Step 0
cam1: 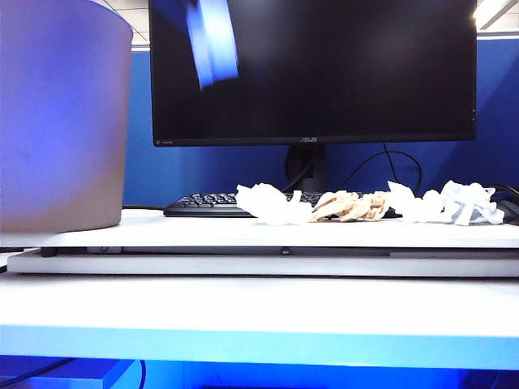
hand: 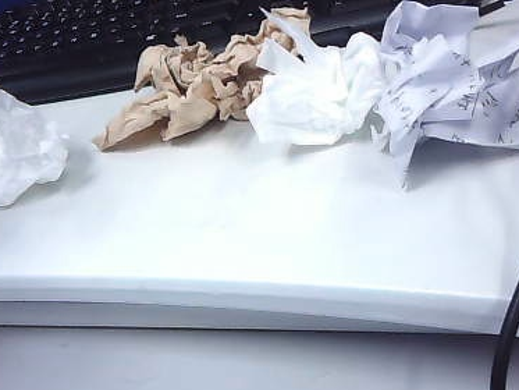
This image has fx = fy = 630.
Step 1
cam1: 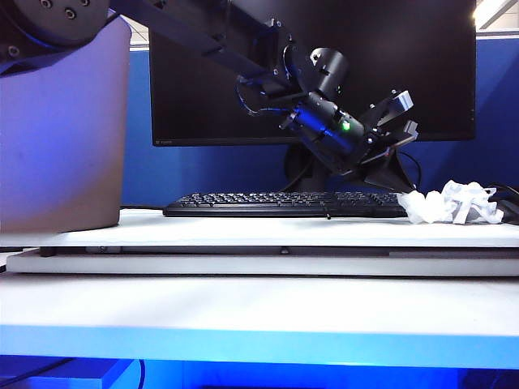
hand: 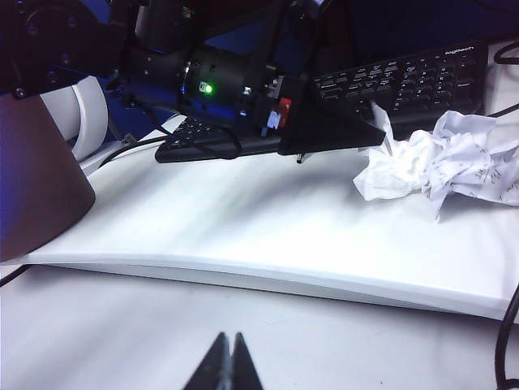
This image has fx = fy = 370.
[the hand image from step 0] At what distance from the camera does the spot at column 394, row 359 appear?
25.8 centimeters

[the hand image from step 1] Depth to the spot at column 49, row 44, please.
23.5 centimeters

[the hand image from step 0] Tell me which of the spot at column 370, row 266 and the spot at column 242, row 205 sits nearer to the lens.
The spot at column 370, row 266

